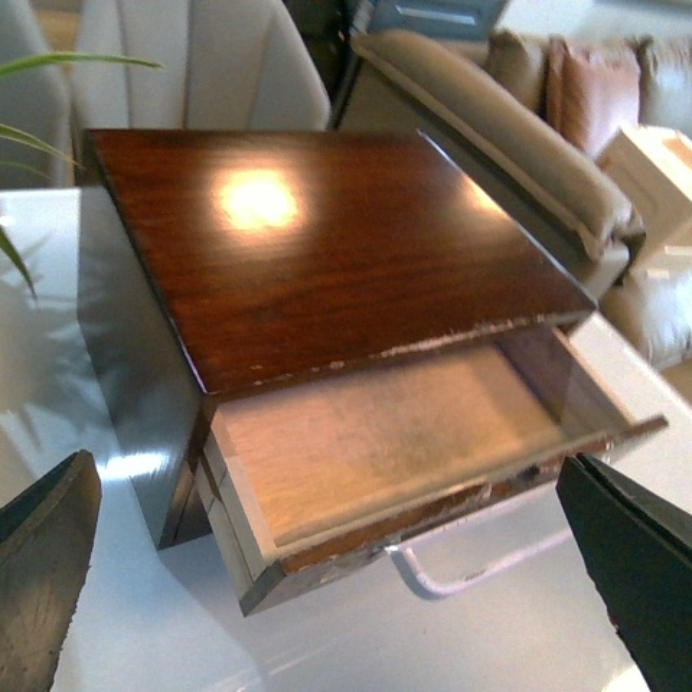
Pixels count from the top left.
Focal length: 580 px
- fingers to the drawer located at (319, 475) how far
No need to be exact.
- Roughly 290mm.
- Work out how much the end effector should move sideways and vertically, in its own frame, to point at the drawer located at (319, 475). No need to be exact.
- Right: 22mm, then down: 195mm.
